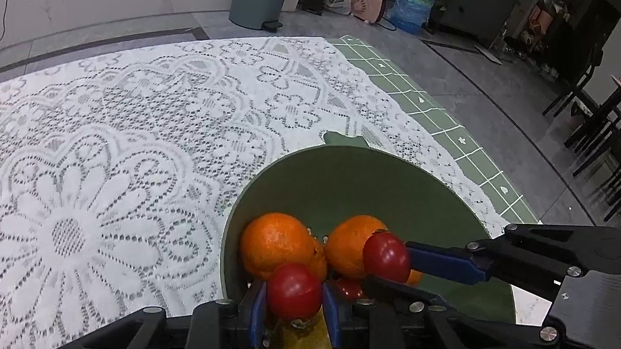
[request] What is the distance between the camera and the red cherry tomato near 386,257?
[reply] 18.0 cm.
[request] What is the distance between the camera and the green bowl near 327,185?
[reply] 24.5 cm.
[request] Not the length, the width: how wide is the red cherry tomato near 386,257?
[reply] 2.8 cm.
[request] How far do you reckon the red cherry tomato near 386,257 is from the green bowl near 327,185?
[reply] 8.4 cm.
